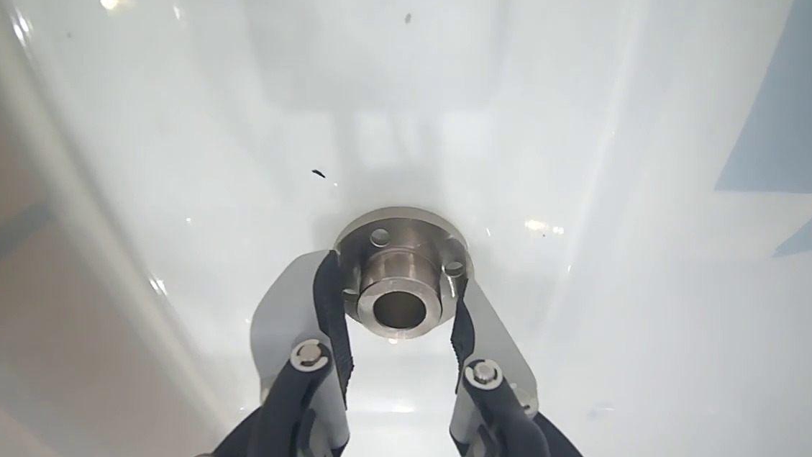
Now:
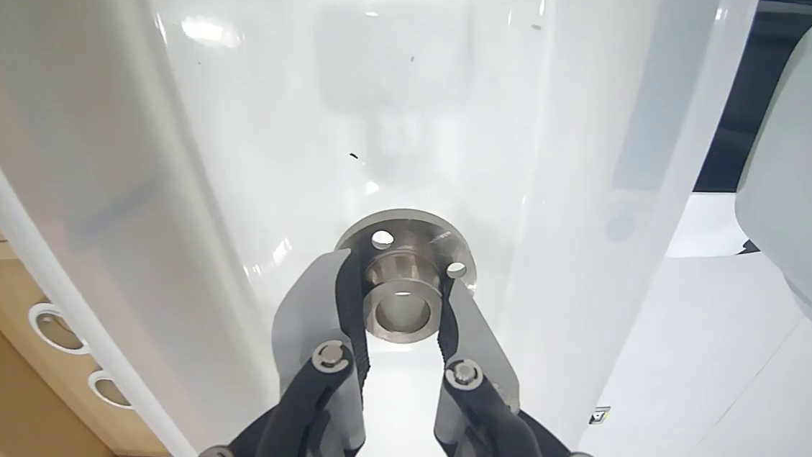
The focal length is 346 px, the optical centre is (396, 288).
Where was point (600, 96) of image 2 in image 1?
[703, 88]
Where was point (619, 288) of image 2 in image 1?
[680, 343]
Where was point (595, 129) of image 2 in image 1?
[687, 138]
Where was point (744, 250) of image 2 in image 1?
[774, 253]
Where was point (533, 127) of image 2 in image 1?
[595, 133]
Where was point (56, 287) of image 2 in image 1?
out of view
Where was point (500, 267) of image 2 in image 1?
[527, 319]
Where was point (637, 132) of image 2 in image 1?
[746, 145]
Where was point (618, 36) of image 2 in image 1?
out of view
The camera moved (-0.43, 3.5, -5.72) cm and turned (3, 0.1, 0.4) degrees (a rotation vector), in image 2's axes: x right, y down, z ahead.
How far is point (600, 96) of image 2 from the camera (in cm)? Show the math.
In image 1: (703, 88)
Lens distortion: too large to triangulate
Depth ≈ 15.7 cm
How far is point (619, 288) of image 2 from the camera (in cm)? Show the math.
In image 1: (680, 343)
Lens distortion: too large to triangulate
Depth ≈ 22.0 cm
